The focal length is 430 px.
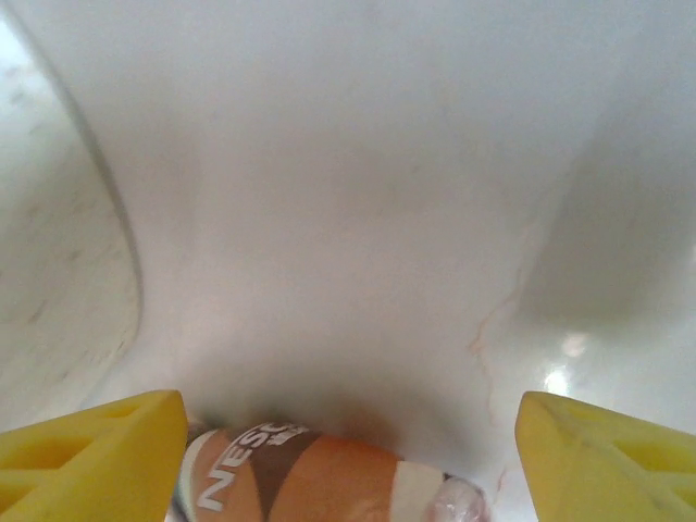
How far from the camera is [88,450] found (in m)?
0.07

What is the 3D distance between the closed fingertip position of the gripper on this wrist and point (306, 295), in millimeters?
38

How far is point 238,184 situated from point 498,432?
99 mm

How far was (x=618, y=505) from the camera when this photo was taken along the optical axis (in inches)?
2.41

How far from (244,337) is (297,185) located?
6.5cm

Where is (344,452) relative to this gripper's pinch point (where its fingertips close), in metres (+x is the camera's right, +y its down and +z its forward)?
(-0.002, 0.021, 0.028)

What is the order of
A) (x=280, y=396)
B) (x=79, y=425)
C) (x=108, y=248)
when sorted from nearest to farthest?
1. (x=79, y=425)
2. (x=108, y=248)
3. (x=280, y=396)

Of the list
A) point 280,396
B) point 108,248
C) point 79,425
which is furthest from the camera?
point 280,396

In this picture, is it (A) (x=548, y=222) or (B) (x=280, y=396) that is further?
(B) (x=280, y=396)

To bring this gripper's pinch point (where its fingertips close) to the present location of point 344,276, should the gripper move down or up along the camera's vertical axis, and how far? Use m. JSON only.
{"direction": "up", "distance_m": 0.030}

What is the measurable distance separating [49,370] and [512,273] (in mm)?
128

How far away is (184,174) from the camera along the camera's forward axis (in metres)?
0.11

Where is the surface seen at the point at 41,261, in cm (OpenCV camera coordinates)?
(-7.8, 0.0, 10.9)

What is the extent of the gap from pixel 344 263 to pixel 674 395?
7.9cm

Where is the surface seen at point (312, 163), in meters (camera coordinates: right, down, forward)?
(-0.007, -0.022, 0.095)

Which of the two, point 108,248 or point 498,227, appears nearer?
point 498,227

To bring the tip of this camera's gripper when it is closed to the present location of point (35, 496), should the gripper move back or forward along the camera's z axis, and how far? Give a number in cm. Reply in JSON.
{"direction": "back", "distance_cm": 3.9}

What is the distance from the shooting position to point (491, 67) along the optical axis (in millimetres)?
71

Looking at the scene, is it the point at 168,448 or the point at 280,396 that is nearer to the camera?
the point at 168,448

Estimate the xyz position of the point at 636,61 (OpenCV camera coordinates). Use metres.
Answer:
(0.044, -0.030, 0.063)

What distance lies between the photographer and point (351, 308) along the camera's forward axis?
116 mm

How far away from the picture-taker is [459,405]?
121mm

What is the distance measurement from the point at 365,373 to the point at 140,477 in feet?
0.23

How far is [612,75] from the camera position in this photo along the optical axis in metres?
0.07

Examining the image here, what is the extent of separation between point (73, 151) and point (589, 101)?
12.1 cm

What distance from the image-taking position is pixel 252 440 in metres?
0.14

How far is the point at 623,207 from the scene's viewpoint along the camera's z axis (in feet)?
0.25
